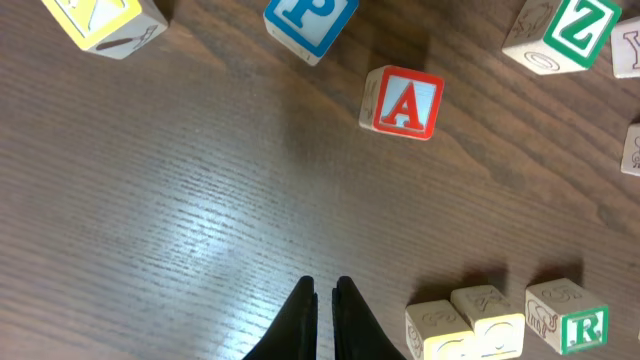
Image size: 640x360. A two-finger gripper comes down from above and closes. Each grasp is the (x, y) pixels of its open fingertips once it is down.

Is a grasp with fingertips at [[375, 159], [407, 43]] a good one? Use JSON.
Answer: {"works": true}

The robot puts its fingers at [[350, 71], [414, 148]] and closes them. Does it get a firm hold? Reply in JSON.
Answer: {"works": true}

